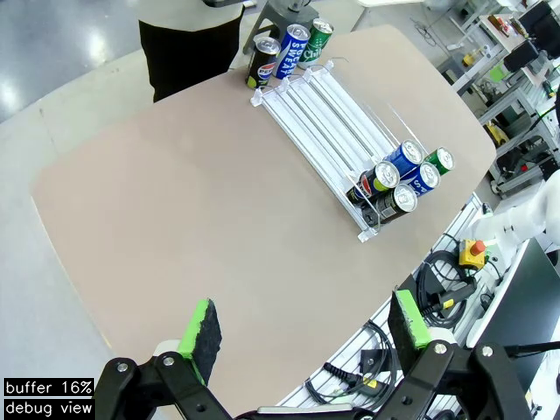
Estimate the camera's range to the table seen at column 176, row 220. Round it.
21 inches
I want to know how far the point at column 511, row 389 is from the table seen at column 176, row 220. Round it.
21 inches
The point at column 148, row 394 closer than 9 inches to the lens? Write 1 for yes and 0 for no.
1
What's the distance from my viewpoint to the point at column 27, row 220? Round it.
45 inches
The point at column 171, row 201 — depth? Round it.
21 inches
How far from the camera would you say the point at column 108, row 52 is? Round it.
62 inches
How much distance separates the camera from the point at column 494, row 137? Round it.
83 inches
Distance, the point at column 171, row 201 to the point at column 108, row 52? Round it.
66 inches
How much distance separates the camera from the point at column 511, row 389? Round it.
3 inches
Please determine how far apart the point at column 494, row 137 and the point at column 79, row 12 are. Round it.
131 inches
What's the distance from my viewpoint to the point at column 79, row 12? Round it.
63 inches
